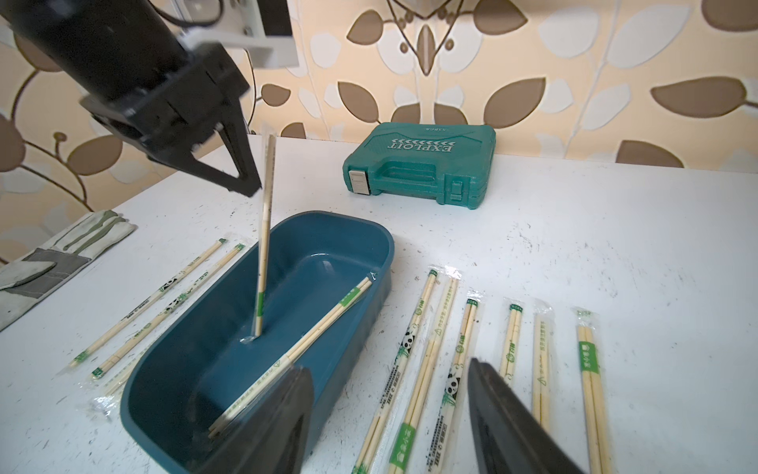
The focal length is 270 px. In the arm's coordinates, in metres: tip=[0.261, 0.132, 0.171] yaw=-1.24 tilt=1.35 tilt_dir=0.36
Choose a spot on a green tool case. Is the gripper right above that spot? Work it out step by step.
Green tool case: pixel (432, 162)
Going straight down, the gripper lands: below the picture
Offset right in the picture ~ 0.063 m
Offset up in the picture ~ 0.362 m
Picture right, in the arm's axes = (cos(yaw), sin(yaw)) = (cos(-1.24), sin(-1.24)) = (0.325, -0.946)
Picture up, in the arm's axes = (-sin(yaw), cos(yaw)) = (0.946, 0.325)
Move = offset right * picture right + offset up * picture up = 0.063 * (0.325, -0.946) + 0.362 * (0.946, 0.325) = (0.363, 0.058) m
Goal = tip + move = (0.261, 0.132) + (0.363, 0.058) = (0.624, 0.190) m
Distance to move = sqrt(0.363**2 + 0.058**2) = 0.368 m
Lined up (within 0.02 m)? 0.368 >= 0.02, so no
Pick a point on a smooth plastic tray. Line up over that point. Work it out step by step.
Smooth plastic tray: pixel (196, 369)
Going straight down, the gripper lands: below the picture
Offset right in the picture ~ -0.215 m
Offset up in the picture ~ 0.084 m
Picture right, in the arm's axes = (cos(yaw), sin(yaw)) = (cos(-1.24), sin(-1.24)) = (0.325, -0.946)
Picture up, in the arm's axes = (-sin(yaw), cos(yaw)) = (0.946, 0.325)
Move = offset right * picture right + offset up * picture up = -0.215 * (0.325, -0.946) + 0.084 * (0.946, 0.325) = (0.010, 0.231) m
Goal = tip + move = (0.261, 0.132) + (0.010, 0.231) = (0.271, 0.363) m
Distance to move = sqrt(0.010**2 + 0.231**2) = 0.231 m
Lined up before the move (within 0.02 m)? 0.231 >= 0.02, so no
